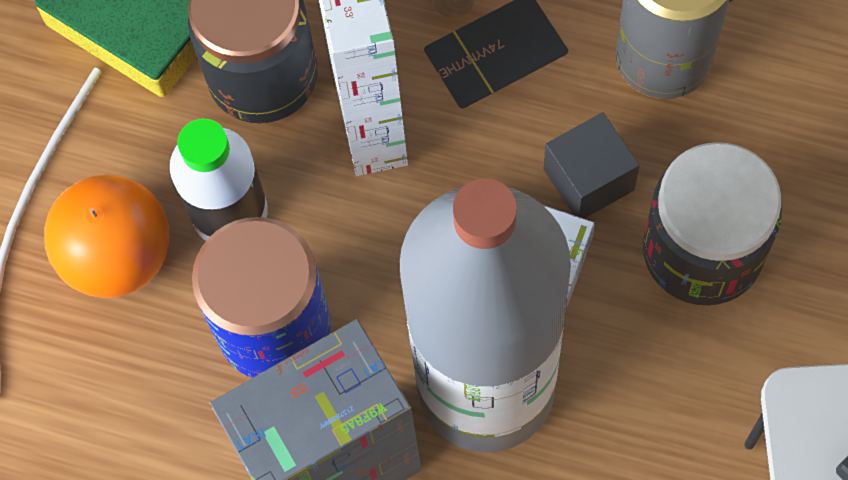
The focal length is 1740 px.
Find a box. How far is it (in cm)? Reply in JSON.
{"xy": [323, 415], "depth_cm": 94.7}
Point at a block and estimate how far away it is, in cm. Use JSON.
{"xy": [590, 166], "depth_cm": 111.3}
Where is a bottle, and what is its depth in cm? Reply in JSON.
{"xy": [485, 313], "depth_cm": 86.2}
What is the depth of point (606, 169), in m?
1.111
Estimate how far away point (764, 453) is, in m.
1.088
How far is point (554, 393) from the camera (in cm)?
109.0
